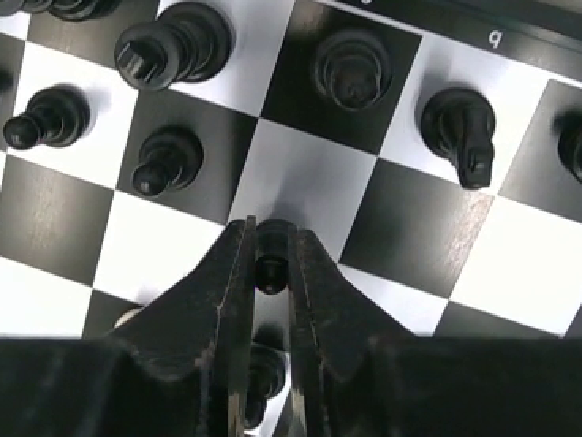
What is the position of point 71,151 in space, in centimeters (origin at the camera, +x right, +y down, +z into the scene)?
(-5.8, -1.8, 16.3)

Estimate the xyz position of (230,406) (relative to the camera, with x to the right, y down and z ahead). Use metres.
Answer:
(-0.010, 0.030, 0.100)

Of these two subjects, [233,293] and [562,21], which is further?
[562,21]

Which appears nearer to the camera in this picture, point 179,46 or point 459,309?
point 179,46

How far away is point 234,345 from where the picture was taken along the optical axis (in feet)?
0.339

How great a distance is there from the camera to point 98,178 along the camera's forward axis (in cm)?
16.5

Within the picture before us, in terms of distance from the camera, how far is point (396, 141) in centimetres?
15.3

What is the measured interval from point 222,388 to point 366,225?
0.085 metres

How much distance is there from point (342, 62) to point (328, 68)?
0.035ft

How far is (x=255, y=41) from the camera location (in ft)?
0.483

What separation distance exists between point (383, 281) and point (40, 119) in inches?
3.78

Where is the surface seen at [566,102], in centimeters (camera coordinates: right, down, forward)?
(6.6, -2.8, 14.6)

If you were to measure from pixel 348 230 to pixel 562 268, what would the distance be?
5.6cm

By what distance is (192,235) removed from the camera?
16.8 cm

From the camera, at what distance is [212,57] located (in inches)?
5.52

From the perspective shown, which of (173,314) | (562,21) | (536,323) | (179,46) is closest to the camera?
(173,314)

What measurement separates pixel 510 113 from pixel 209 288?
0.088 meters

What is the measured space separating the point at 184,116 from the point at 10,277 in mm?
73

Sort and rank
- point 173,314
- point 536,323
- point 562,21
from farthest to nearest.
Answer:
point 536,323 → point 562,21 → point 173,314

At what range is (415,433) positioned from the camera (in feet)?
0.116

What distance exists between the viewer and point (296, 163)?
0.158 metres

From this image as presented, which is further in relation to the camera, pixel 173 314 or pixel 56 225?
pixel 56 225

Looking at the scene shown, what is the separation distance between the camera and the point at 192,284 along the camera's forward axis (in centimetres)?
10.4
